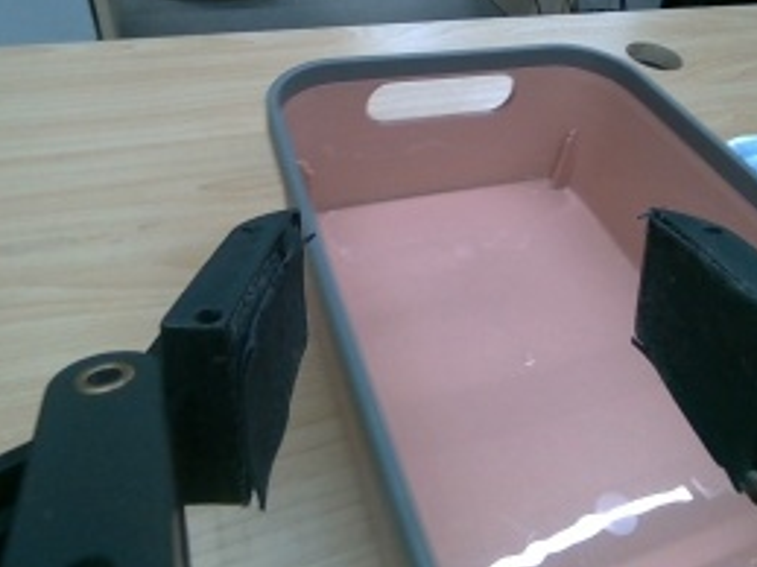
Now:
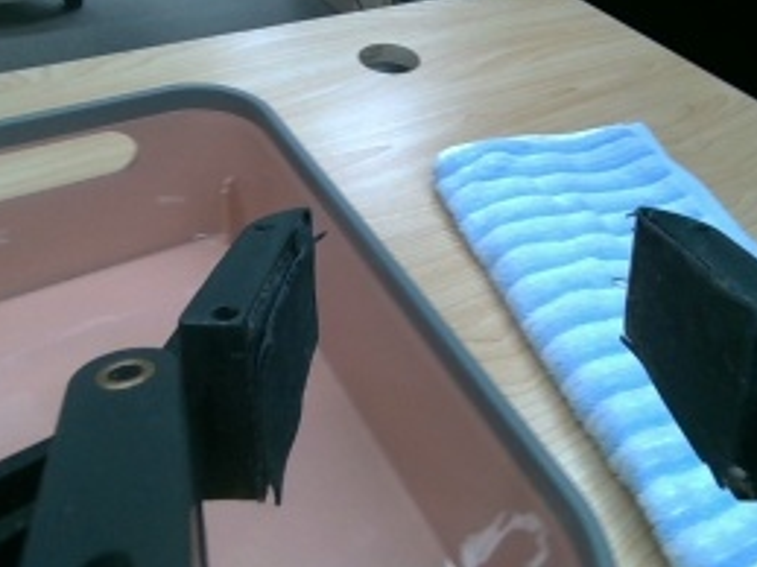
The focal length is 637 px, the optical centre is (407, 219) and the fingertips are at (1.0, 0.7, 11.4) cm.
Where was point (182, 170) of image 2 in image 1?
[538, 118]
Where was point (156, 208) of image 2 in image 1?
[505, 147]
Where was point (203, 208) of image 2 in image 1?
[539, 154]
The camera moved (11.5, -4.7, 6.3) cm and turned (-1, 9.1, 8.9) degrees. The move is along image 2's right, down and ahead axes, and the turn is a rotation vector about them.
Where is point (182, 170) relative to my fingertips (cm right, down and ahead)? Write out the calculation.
In image 1: (538, 118)
Lens distortion: small
Corrected for the turn = (538, 118) rotated by (1, -9.1, -8.9) degrees = (418, 97)
Parallax in x = 418 - 182 = 236 px
Pixels from centre = 418 - 407 = 11 px
Depth = (focal length * move right - pixels from centre * move ahead) / parallax = (637 * 11.5 - 11 * 6.3) / 236 = (7325.5 - 69.3) / 236 = 7256.2 / 236 = 30.7 cm
Right of the camera = (x - centre x) * depth / focal length = (182 - 407) * 30.7 / 637 = -10.8 cm
Down from the camera = (y - centre y) * depth / focal length = (170 - 219) * 30.7 / 637 = -2.4 cm
Offset = (right, down, depth) - fingertips = (-10.8, -2.4, 30.7) - (1.0, 0.7, 11.4) = (-11.8, -3.1, 19.3) cm
Between the fingers? no
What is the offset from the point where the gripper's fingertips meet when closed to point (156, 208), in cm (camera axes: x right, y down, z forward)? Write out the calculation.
In image 1: (505, 147)
Lens distortion: small
Corrected for the turn = (505, 147) rotated by (1, -9.1, -8.9) degrees = (391, 130)
Parallax in x = 391 - 156 = 235 px
Pixels from centre = 391 - 407 = -16 px
Depth = (focal length * move right - pixels from centre * move ahead) / parallax = (637 * 11.5 - (-16) * 6.3) / 235 = (7325.5 - (-100.8)) / 235 = 7426.3 / 235 = 31.6 cm
Right of the camera = (x - centre x) * depth / focal length = (156 - 407) * 31.6 / 637 = -12.5 cm
Down from the camera = (y - centre y) * depth / focal length = (208 - 219) * 31.6 / 637 = -0.5 cm
Offset = (right, down, depth) - fingertips = (-12.5, -0.5, 31.6) - (1.0, 0.7, 11.4) = (-13.5, -1.2, 20.2) cm
Between the fingers? no
